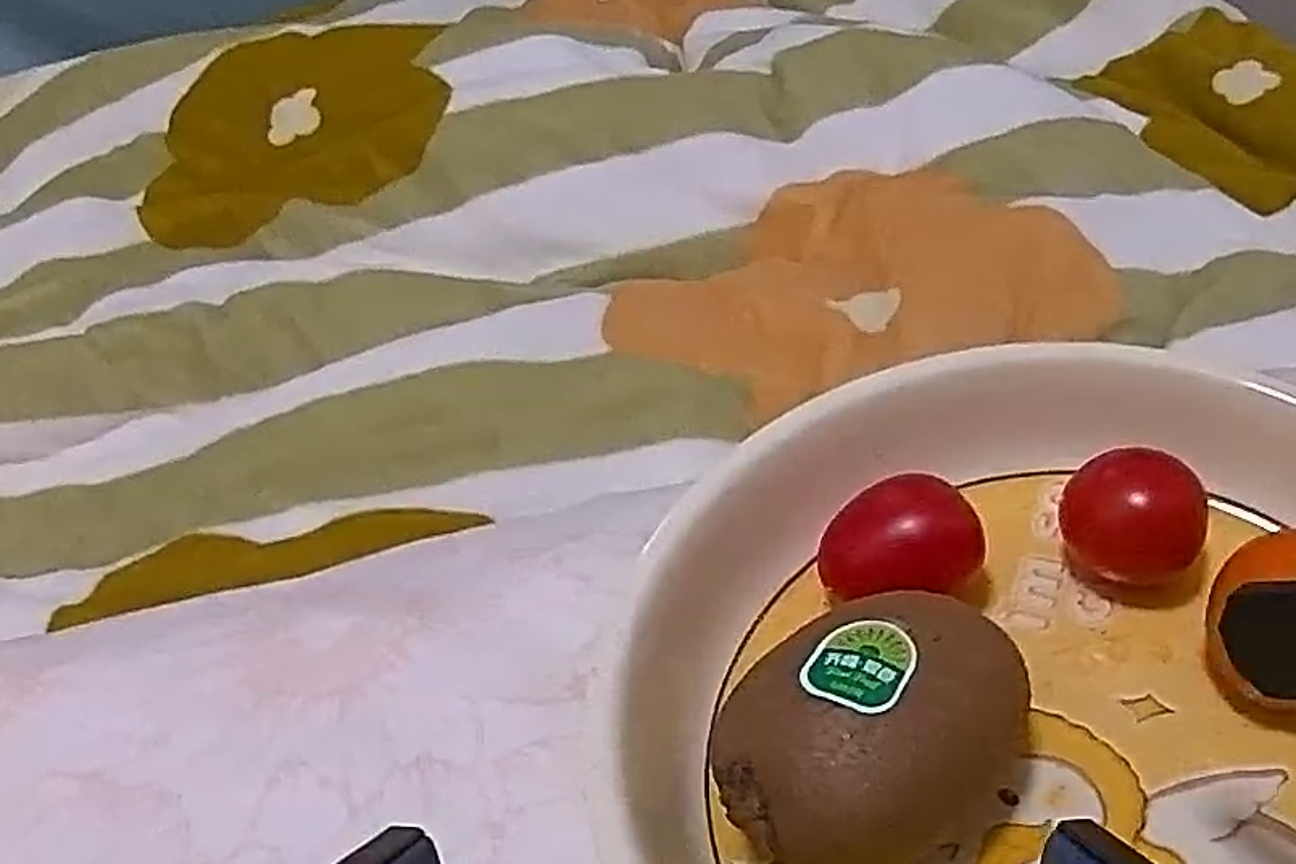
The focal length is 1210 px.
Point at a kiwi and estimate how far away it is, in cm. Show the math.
Position in the image: (863, 737)
Endpoints: (756, 847), (985, 617)
Apparent size = √((985 − 756)² + (847 − 617)²) = 325 px
Physical size ≈ 5.9 cm
Distance from the camera = focal length × physical size ÷ apparent size = 1210 × 5.9 ÷ 325 = 22.0 cm
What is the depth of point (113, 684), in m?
0.279
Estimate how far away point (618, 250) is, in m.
0.699
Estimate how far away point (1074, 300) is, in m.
0.627
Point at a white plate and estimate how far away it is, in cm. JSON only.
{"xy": [971, 418], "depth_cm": 27.9}
